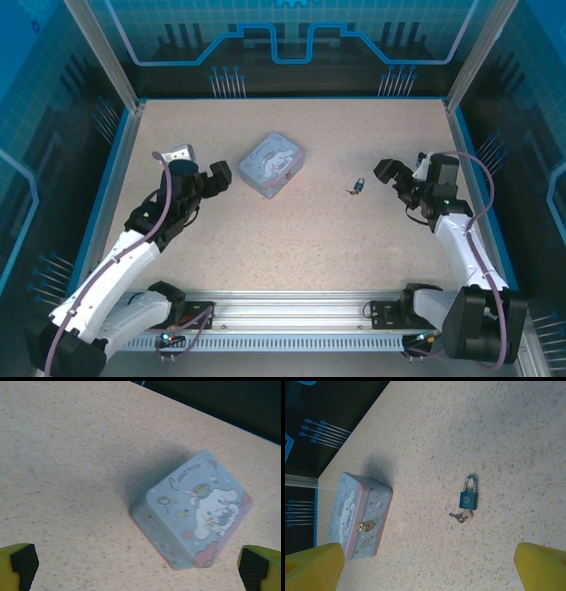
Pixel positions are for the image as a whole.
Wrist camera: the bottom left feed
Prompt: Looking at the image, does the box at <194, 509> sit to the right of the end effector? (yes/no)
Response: yes

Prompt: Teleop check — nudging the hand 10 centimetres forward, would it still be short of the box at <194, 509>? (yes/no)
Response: yes

